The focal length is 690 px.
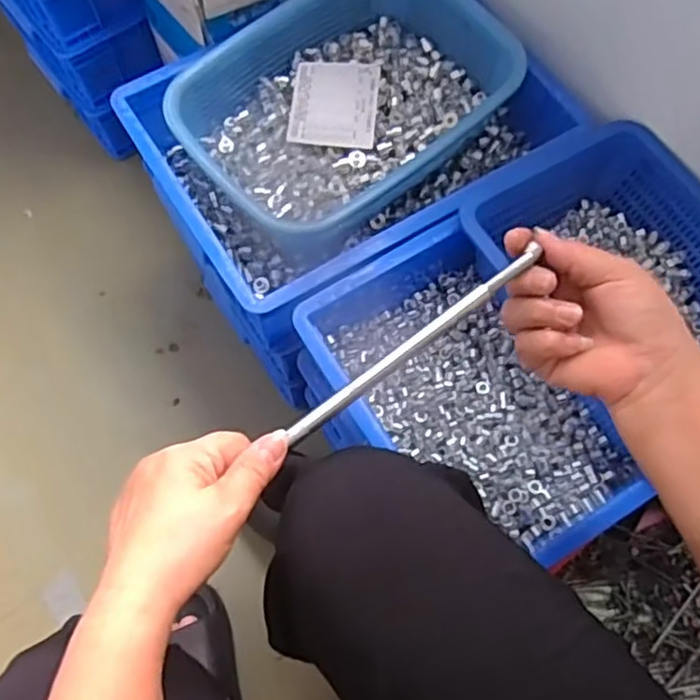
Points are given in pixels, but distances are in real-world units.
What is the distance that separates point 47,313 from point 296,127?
480 millimetres

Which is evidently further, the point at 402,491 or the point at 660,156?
the point at 660,156

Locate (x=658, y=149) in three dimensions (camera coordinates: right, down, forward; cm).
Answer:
(30.6, -19.7, 68.9)

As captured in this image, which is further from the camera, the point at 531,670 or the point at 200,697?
the point at 200,697

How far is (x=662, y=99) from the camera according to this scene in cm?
69.9

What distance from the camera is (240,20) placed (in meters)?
0.743

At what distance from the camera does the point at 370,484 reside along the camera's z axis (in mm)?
407

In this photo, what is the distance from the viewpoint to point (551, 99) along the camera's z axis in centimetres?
74.0

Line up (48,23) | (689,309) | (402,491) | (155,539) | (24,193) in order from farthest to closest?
1. (24,193)
2. (48,23)
3. (689,309)
4. (402,491)
5. (155,539)

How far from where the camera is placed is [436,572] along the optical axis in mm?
393

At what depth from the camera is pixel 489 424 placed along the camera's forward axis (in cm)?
66.8

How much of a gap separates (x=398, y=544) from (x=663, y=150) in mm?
510

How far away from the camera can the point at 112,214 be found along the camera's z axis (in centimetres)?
101.7

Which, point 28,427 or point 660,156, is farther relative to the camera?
point 28,427

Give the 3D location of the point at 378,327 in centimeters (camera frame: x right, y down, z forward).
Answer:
(2.9, -2.1, 70.6)

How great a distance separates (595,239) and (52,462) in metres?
0.728

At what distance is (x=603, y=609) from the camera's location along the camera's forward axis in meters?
0.703

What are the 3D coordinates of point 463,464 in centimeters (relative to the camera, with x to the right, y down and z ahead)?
(10.8, 11.0, 65.0)

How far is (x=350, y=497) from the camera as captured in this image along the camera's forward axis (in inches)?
15.71

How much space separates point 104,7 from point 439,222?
54.7 centimetres

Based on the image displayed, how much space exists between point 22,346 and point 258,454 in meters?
0.690

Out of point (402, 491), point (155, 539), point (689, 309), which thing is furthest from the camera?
point (689, 309)

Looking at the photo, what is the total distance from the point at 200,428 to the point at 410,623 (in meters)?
0.598
